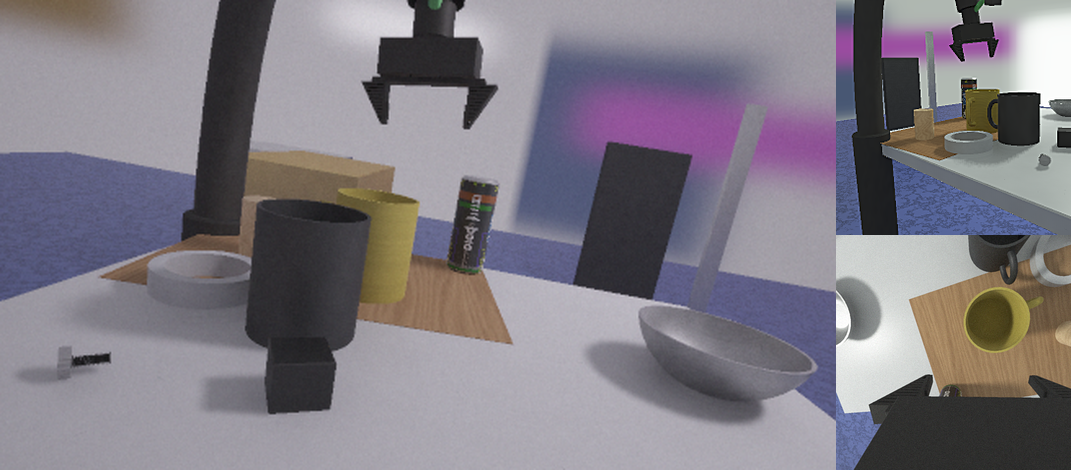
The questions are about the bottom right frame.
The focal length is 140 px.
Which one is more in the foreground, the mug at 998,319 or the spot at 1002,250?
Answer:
the spot at 1002,250
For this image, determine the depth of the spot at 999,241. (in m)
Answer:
approx. 0.259 m
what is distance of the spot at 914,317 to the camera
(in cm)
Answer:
approx. 32.0 cm
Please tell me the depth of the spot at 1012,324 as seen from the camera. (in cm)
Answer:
approx. 25.7 cm
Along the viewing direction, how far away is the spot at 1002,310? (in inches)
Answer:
approx. 11.3 in
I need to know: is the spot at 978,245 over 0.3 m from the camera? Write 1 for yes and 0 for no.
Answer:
0
